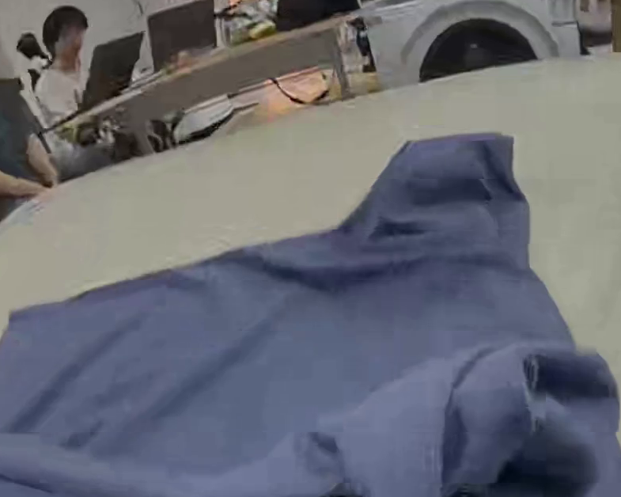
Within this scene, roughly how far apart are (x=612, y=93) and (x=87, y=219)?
944mm

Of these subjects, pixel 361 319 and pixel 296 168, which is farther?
pixel 296 168

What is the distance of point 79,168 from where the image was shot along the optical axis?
1.602 m

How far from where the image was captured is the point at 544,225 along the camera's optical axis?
0.335 m

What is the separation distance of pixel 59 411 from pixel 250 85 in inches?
42.83

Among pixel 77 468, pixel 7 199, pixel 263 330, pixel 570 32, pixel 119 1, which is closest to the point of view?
pixel 77 468

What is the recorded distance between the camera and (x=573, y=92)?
2.030 feet

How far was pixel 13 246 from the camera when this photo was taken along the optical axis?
85.9 centimetres

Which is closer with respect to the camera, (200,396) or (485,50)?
(200,396)

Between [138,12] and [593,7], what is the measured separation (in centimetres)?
607.8

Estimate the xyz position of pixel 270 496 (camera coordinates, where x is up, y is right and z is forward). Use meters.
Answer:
(-0.110, -0.022, 0.182)

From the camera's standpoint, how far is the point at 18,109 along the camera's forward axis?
1562mm

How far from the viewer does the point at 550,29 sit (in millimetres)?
991

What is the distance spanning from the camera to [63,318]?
46.4 cm

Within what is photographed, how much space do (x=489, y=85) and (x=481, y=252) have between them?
1.972 feet

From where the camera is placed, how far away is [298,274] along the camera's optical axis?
342 millimetres

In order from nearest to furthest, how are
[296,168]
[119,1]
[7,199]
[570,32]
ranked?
[296,168] → [570,32] → [7,199] → [119,1]

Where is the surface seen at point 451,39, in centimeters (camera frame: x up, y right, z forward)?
(58.3, 36.4, 111.3)

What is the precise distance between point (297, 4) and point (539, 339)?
114.9 cm

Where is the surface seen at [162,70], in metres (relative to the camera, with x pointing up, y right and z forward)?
(0.558, -0.480, 1.322)

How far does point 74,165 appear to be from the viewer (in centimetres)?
159.5

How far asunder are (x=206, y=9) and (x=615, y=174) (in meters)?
1.562

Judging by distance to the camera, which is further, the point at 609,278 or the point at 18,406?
the point at 18,406
